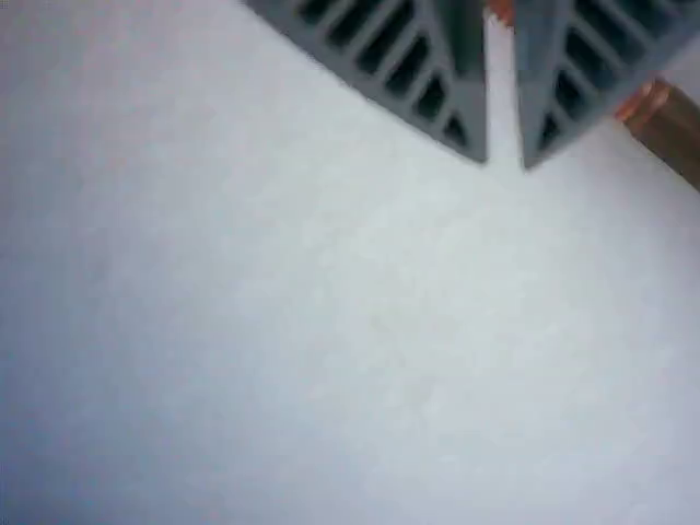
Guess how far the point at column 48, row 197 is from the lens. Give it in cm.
18.4cm
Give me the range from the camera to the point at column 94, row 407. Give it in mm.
160mm
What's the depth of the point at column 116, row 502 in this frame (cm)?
15.2cm
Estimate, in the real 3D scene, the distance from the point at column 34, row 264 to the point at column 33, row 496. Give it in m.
0.075m
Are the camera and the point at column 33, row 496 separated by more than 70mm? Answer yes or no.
Yes
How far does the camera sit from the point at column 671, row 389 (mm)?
172mm
